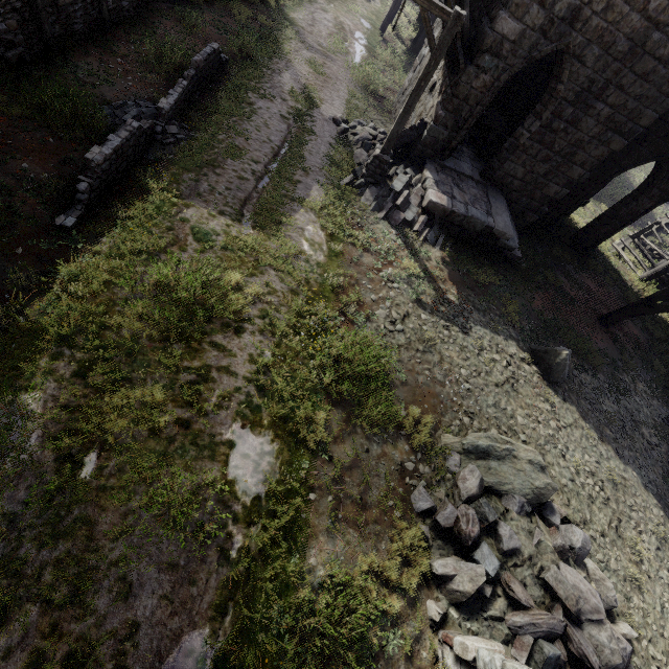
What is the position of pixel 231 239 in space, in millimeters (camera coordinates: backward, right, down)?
(-7496, -2307, -2120)

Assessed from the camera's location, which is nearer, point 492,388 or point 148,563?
point 148,563

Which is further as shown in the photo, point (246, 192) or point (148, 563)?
point (246, 192)

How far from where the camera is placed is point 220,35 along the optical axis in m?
12.9

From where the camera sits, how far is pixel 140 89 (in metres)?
9.36

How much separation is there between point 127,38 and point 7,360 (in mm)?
11320

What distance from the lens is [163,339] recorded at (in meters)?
5.79

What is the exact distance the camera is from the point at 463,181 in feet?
39.6

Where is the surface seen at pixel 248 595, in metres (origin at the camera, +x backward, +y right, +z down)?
(-4.41, -1.14, 3.44)

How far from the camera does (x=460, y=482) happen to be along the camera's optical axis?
6.41 m

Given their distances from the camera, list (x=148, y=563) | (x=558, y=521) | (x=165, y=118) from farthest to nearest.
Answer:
(x=165, y=118) → (x=558, y=521) → (x=148, y=563)

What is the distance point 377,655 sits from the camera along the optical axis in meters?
4.68

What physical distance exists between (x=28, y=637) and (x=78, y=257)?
5.40 m

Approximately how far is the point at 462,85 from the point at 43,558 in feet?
44.9

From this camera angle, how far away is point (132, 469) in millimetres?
4484

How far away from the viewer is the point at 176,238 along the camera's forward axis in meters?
7.01

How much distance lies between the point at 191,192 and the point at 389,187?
6.33m

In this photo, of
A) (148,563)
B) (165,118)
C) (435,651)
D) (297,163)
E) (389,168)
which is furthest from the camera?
(389,168)

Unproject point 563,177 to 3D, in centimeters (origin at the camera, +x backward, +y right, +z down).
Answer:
(-1212, 831, -570)

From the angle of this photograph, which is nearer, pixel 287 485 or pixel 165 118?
pixel 287 485

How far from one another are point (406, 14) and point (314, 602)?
1351 inches

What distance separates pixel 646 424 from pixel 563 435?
468 cm

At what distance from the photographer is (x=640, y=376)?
40.8ft
